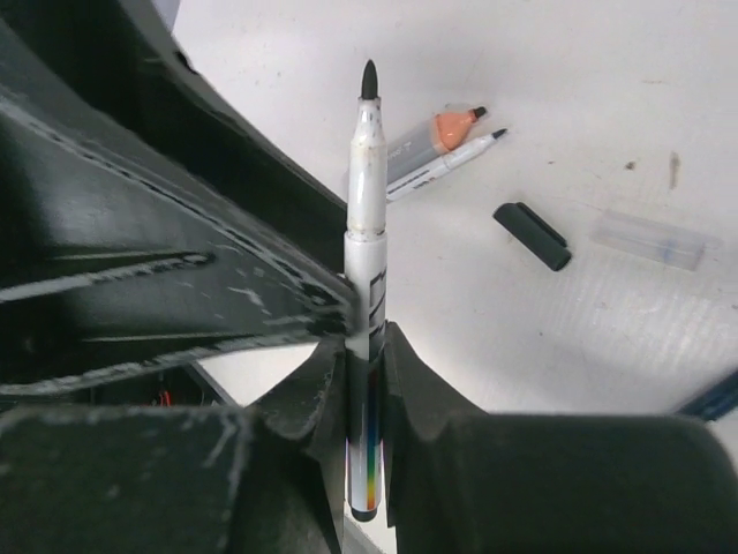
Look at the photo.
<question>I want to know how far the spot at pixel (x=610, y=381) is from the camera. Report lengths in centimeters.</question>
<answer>Its depth is about 18.5 cm.</answer>
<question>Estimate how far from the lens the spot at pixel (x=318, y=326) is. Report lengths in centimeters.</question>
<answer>Estimated at 10.2 cm.</answer>
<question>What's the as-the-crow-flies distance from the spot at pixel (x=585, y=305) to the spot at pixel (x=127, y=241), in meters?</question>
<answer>Roughly 0.178 m.</answer>
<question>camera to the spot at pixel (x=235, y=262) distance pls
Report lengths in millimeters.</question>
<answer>About 95 mm.</answer>
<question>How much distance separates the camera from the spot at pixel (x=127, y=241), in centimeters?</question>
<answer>About 9.5 cm.</answer>
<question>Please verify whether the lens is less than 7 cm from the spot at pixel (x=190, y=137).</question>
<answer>Nope.</answer>
